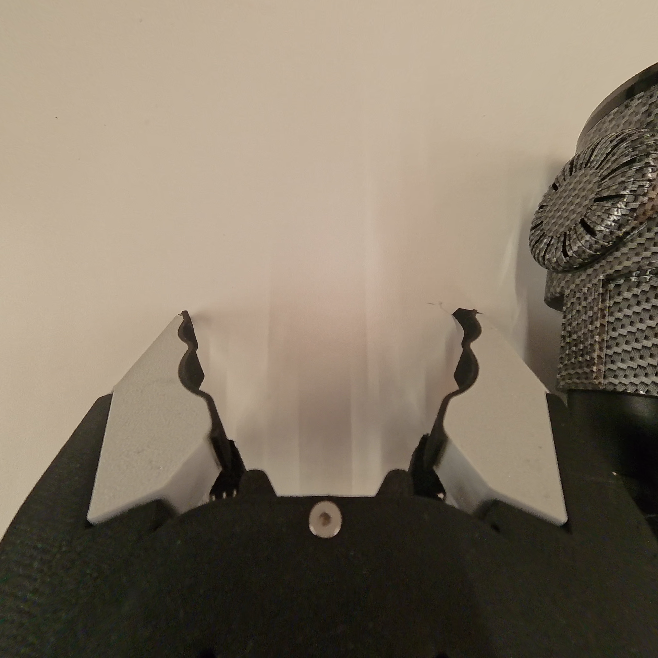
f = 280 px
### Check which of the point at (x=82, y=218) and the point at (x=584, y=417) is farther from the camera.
the point at (x=82, y=218)

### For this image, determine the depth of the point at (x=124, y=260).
roughly 151 millimeters

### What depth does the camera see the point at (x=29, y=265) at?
roughly 151 millimeters

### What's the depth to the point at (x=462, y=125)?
roughly 163 millimeters

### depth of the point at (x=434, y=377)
roughly 139 millimeters

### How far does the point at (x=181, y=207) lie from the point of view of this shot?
roughly 156 millimeters

